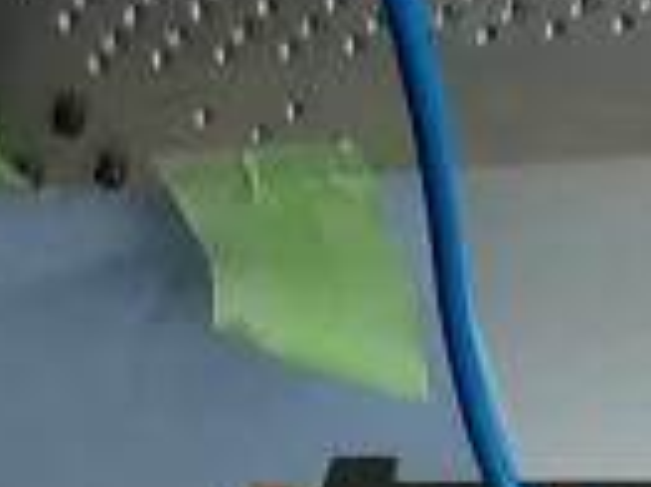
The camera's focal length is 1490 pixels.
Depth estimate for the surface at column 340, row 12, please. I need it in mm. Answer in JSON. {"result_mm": 434}
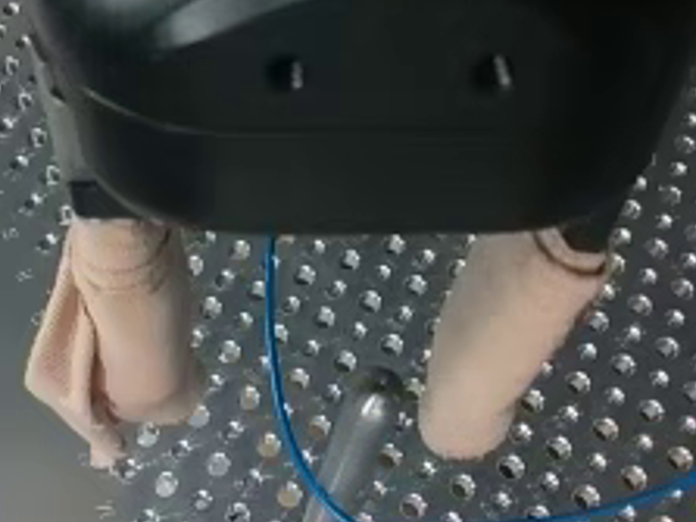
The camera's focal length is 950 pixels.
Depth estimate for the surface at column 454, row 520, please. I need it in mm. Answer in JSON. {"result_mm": 340}
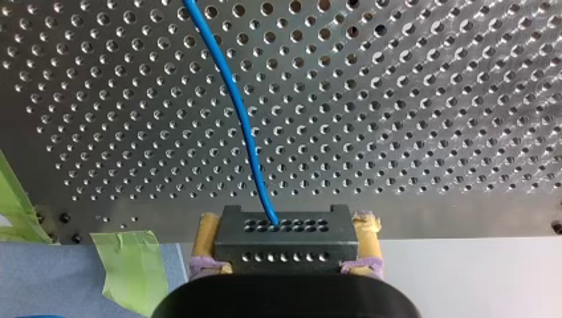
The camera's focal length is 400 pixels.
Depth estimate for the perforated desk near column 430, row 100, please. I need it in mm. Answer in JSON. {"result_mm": 318}
